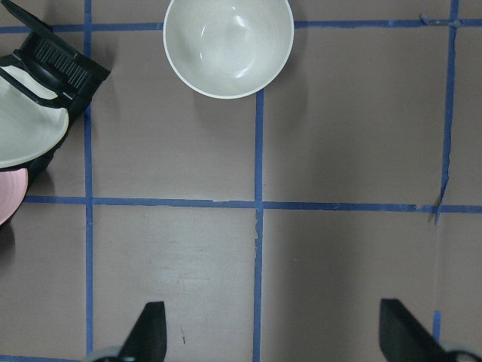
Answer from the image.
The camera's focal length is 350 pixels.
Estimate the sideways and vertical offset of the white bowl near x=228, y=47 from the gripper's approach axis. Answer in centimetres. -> 3.4 centimetres to the left, 19.9 centimetres up
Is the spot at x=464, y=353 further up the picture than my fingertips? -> no
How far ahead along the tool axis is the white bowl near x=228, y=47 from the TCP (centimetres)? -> about 31.9 centimetres
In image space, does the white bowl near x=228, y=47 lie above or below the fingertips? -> above
